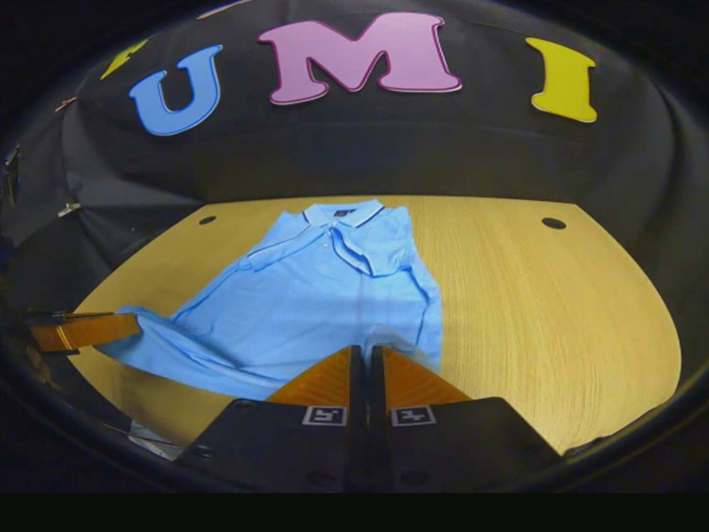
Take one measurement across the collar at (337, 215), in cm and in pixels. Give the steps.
Physical size: about 16.1 cm
Edge pixels: (305, 218), (377, 212)
Apparent size = sqrt((377 - 305)^2 + (218 - 212)^2) = 72 px
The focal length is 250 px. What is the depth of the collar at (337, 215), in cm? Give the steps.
Distance from the camera = focal length * physical size / apparent size = 250 * 16.1 / 72 = 55.9 cm
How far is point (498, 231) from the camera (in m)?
0.43
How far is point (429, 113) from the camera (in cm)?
39.3
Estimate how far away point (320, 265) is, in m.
0.39
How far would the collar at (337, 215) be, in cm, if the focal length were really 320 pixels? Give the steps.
Distance from the camera = focal length * physical size / apparent size = 320 * 16.1 / 72 = 71.6 cm
